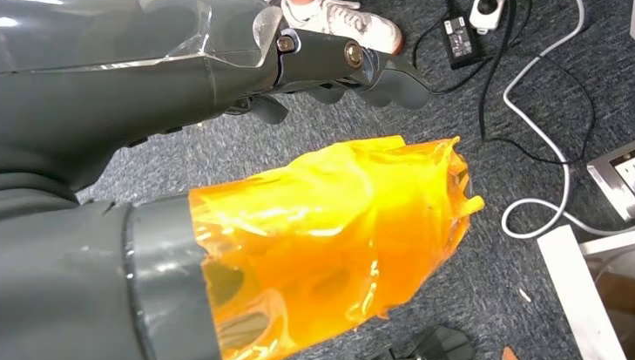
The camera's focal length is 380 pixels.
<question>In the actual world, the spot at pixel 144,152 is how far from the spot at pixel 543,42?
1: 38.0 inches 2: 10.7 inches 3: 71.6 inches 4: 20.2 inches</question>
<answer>1</answer>
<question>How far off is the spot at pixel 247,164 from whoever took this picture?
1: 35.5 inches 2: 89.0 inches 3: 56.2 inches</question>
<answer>1</answer>
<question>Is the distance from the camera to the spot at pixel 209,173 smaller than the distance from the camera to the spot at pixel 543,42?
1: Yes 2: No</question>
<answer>2</answer>
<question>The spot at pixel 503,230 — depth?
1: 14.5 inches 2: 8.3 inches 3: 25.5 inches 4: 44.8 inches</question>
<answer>3</answer>
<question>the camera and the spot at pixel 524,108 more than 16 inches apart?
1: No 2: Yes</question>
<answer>2</answer>
